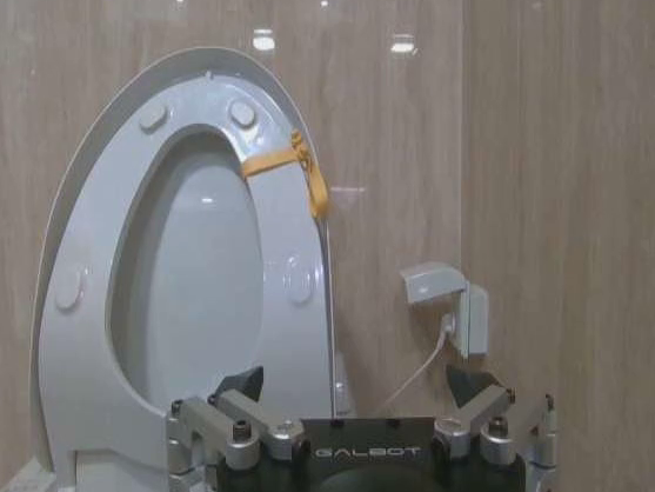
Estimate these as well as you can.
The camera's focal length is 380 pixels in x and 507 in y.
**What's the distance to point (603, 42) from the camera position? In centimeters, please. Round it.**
39 cm.

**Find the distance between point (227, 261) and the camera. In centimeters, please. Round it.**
56 cm.

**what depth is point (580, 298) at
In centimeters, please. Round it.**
42 cm.

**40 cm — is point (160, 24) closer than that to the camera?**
No.

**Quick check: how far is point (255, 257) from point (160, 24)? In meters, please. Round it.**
0.52 m.

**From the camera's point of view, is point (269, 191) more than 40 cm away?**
Yes.

